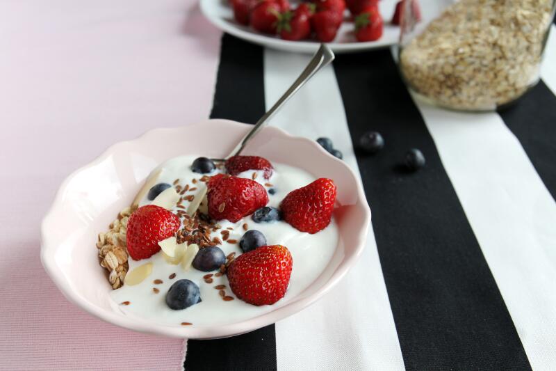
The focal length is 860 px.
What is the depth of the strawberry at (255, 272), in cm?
42.7
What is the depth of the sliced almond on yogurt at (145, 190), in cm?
49.8
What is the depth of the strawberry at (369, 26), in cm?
69.8
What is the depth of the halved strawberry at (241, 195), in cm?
46.5
